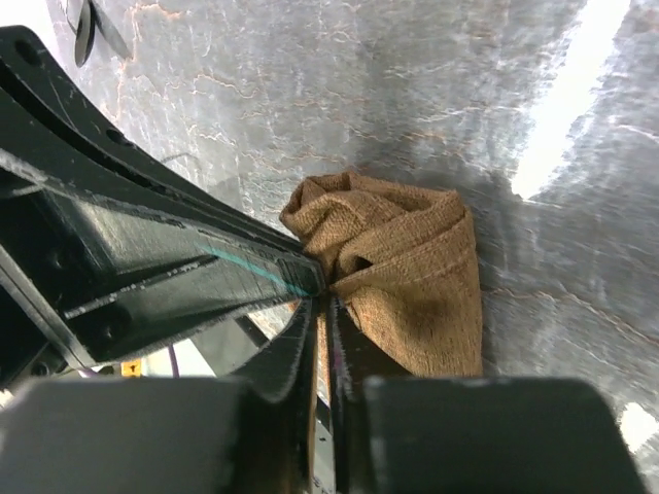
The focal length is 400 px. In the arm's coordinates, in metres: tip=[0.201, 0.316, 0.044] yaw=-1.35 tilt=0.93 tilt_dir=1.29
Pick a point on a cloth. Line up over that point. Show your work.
Cloth: pixel (392, 244)
Going straight down, the gripper lands at: (382, 274)
Gap right in the picture: about 0.028 m
Gap up in the picture: about 0.034 m
Picture right, in the arm's axes = (cos(yaw), sin(yaw)) = (cos(-1.35), sin(-1.35)) = (0.219, -0.976)
Picture up, in the arm's axes = (-sin(yaw), cos(yaw)) = (0.976, 0.219)
Move = gap right * picture right + gap up * picture up = 0.028 * (0.219, -0.976) + 0.034 * (0.976, 0.219) = (0.039, -0.020) m
Target = tip + move = (0.201, 0.316) + (0.039, -0.020) = (0.240, 0.296) m
Distance to move = sqrt(0.039^2 + (-0.020)^2) = 0.044 m
Lined up before the move (within 0.02 m)? 0.044 >= 0.02, so no
